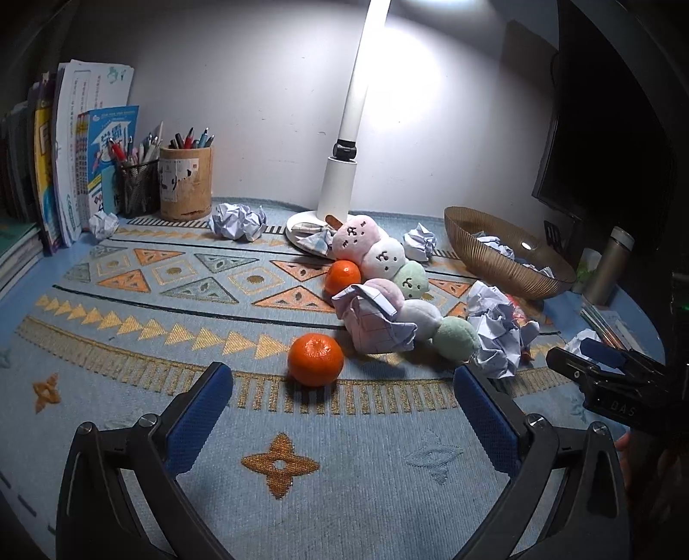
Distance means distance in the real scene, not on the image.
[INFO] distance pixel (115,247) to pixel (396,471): 16.5 inches
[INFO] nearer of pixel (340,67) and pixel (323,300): pixel (323,300)
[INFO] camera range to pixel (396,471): 5.3 inches
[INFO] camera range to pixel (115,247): 10.7 inches
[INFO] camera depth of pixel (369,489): 4.8 inches
